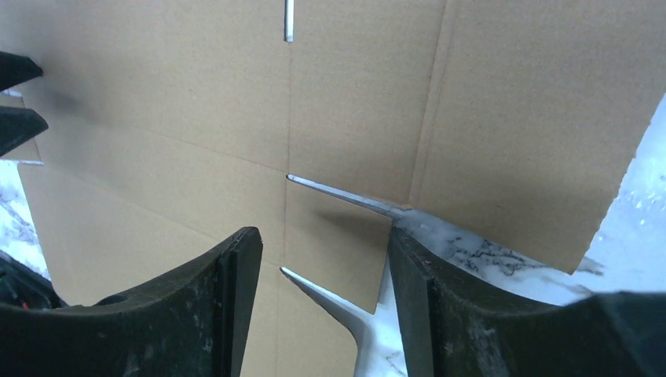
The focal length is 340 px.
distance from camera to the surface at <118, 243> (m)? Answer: 0.279 m
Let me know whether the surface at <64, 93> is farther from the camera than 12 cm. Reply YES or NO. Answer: YES
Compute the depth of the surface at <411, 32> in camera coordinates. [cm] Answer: 11.8 cm
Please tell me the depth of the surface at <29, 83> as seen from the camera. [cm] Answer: 25.5 cm
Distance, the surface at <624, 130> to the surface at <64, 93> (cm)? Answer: 31.3 cm
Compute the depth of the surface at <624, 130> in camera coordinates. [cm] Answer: 10.0 cm
